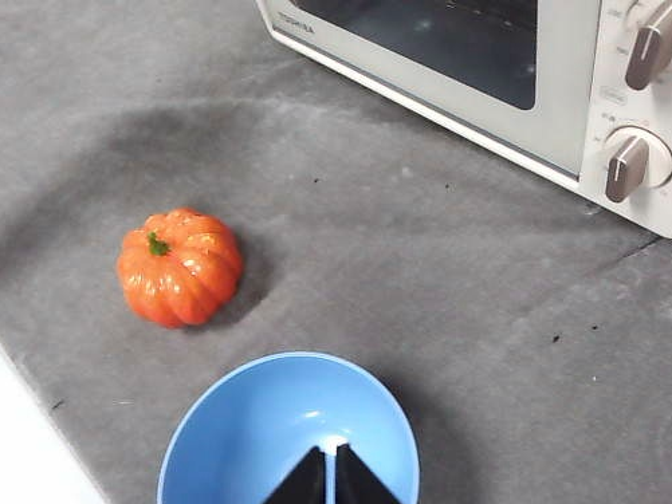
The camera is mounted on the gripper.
Which border of the frame, left or right, lies furthest from the pumpkin?
Right
Going to the pumpkin and then back again, does the gripper move rightward first, in the camera's view?
No
